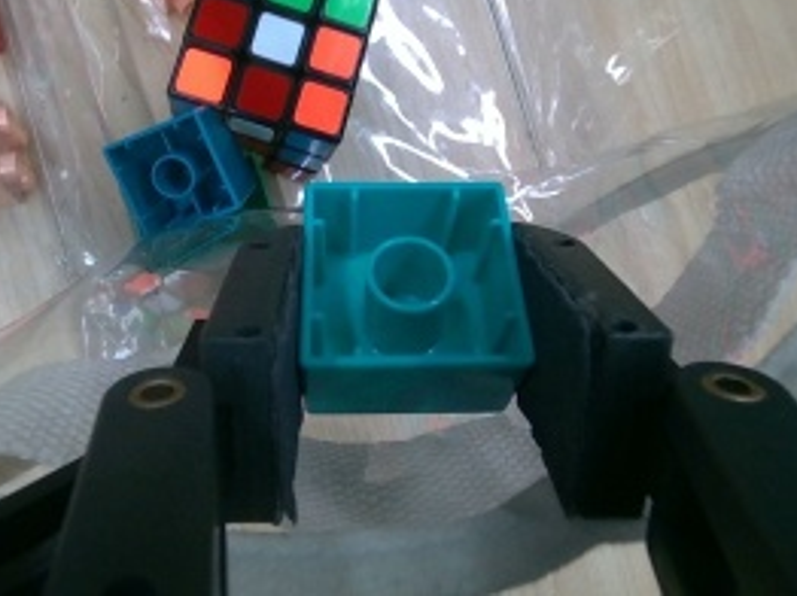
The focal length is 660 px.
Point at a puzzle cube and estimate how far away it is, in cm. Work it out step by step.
Position in the image: (278, 25)
Opposite edges: (186, 32), (353, 87)
Apparent size = √((353 − 186)² + (87 − 32)²) = 176 px
Real size ≈ 5.4 cm
Depth = focal length × real size / apparent size = 660 × 5.4 / 176 = 20.3 cm
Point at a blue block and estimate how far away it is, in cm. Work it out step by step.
Position in the image: (412, 339)
Opposite edges: (416, 183), (416, 412)
Apparent size = 412 − 183 = 229 px
Real size ≈ 3.3 cm
Depth = focal length × real size / apparent size = 660 × 3.3 / 229 = 9.5 cm
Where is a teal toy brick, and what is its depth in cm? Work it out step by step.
Position in the image: (180, 165)
Opposite edges: (162, 122), (203, 220)
Apparent size = √((203 − 162)² + (220 − 122)²) = 106 px
Real size ≈ 3.2 cm
Depth = focal length × real size / apparent size = 660 × 3.2 / 106 = 19.9 cm
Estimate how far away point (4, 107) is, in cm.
23.3
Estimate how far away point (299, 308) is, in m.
0.089
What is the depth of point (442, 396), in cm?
9.0
